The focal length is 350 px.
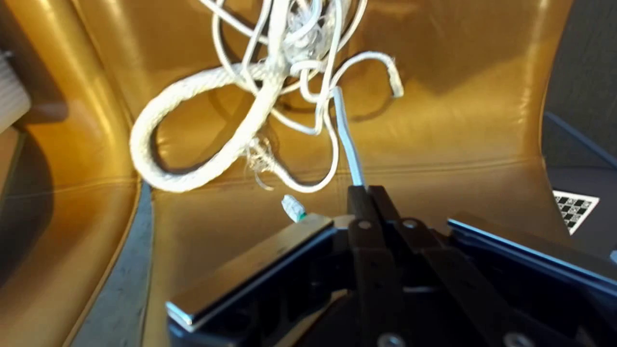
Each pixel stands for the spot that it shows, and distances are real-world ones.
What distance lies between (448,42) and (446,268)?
11.69 inches

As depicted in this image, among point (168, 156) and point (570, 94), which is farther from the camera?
point (570, 94)

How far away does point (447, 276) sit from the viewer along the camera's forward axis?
0.092 m

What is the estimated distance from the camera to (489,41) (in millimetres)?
331

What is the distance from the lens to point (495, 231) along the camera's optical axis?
0.397ft

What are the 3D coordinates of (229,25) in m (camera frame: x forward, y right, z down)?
(0.323, -0.071, -0.135)

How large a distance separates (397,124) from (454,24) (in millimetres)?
105

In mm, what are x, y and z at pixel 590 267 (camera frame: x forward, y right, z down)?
(99, 79, 26)

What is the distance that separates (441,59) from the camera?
0.342 metres

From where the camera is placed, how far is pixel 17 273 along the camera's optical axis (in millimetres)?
329

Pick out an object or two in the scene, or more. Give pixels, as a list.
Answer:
- thin white cord (335,150)
- thick cream rope (141,132)

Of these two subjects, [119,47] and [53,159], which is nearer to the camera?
[119,47]

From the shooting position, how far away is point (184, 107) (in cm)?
36.1

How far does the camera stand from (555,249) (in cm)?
10.9

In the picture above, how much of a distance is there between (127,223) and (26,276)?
9.3cm

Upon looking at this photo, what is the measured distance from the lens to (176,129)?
1.214 ft

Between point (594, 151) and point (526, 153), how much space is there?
0.874 m
